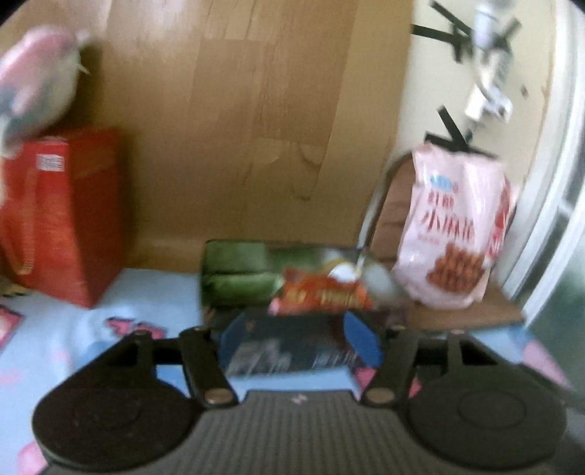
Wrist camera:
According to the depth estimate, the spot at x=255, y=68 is 26.4 cm from the camera.
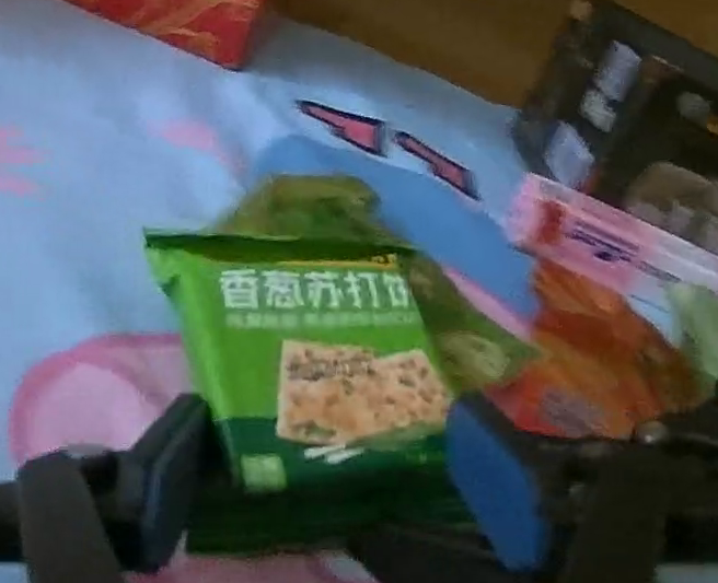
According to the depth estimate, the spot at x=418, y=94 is 40.9 cm from the camera.
